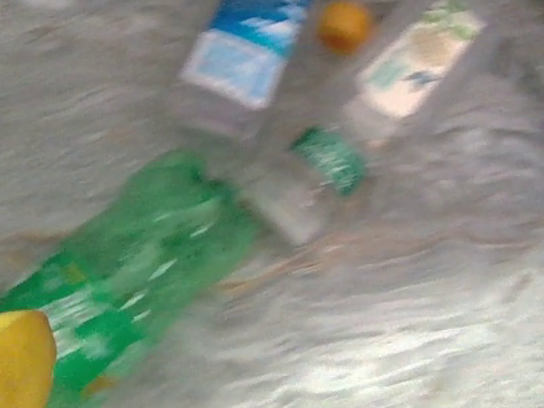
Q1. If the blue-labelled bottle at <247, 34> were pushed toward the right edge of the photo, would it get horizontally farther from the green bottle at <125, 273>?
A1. yes

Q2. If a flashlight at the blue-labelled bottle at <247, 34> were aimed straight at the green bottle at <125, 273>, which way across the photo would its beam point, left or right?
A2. left

